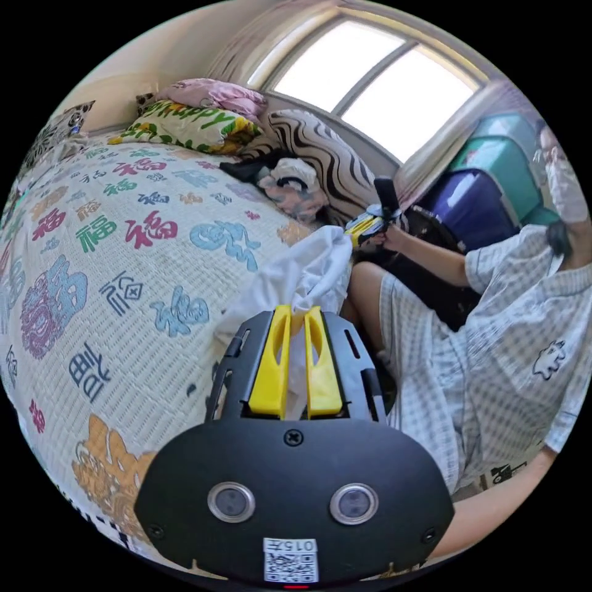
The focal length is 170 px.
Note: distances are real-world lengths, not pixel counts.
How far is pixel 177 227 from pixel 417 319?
612 millimetres

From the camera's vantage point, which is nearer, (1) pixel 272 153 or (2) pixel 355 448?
(2) pixel 355 448

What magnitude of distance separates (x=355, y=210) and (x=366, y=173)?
0.768 ft

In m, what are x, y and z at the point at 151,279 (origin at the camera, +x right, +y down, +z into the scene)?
(-0.235, -0.034, 0.214)

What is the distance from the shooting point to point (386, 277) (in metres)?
0.498

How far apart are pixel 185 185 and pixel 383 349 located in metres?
0.771

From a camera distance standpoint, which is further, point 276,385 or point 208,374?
point 208,374

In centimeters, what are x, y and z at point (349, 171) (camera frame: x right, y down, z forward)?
(20.6, -53.5, 58.2)

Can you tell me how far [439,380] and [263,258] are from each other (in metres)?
0.467

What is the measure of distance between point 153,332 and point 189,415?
0.117 metres

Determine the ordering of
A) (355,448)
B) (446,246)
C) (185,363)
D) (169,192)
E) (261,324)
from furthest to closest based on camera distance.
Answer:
(446,246)
(169,192)
(185,363)
(261,324)
(355,448)

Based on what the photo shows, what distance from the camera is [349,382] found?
69 mm

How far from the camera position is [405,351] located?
0.364m

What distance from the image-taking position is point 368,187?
590mm

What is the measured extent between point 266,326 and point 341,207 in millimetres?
671

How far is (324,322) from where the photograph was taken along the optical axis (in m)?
0.104

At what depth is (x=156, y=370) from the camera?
0.161 m

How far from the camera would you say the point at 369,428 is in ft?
0.152

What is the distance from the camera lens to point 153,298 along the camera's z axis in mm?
203

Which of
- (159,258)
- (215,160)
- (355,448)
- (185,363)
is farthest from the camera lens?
(215,160)

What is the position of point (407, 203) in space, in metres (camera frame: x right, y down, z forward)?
(0.599, -0.535, 0.759)

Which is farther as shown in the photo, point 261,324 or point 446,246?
point 446,246

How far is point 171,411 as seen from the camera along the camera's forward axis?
14.6cm
